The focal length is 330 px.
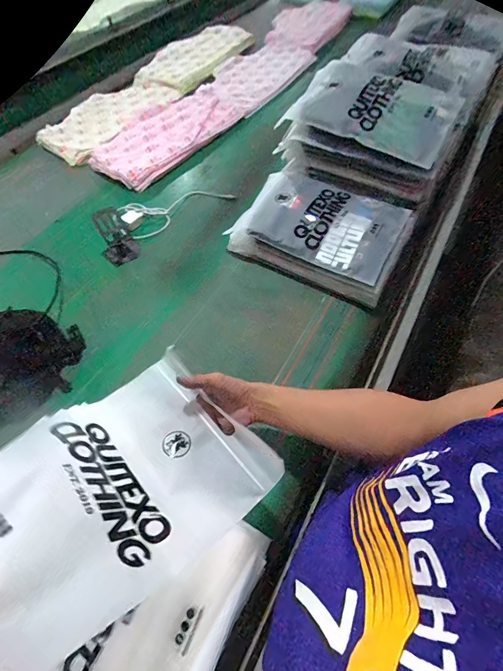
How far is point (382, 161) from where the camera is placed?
2.269 feet

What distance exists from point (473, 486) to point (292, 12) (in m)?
1.89

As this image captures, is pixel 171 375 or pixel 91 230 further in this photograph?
pixel 91 230

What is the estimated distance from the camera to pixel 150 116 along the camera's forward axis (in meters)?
1.06

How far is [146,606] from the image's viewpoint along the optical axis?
1.405 feet

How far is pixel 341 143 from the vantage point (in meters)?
0.72

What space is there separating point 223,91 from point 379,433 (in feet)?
4.00

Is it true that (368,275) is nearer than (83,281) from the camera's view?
Yes

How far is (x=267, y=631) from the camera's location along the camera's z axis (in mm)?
383

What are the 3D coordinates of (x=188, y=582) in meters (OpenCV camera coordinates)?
(-0.081, 0.314, 0.426)

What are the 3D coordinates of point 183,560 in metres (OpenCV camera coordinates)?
(-0.086, 0.284, 0.423)

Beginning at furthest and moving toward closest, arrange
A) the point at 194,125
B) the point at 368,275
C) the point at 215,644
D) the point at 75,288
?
the point at 194,125, the point at 75,288, the point at 368,275, the point at 215,644

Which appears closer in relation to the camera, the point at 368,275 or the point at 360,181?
the point at 368,275

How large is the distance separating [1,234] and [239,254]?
81.8 centimetres

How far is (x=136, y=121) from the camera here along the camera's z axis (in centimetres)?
105.2

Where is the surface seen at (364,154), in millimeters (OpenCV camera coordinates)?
(237, -381, 703)

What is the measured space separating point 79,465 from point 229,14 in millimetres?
2633

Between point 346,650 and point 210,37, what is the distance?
5.933ft

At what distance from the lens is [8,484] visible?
0.32 m

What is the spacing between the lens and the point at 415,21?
1.03 meters

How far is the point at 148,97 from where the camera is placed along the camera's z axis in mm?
1181

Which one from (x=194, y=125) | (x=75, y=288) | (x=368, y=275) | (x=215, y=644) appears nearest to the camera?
(x=215, y=644)

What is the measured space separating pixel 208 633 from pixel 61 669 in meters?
0.17
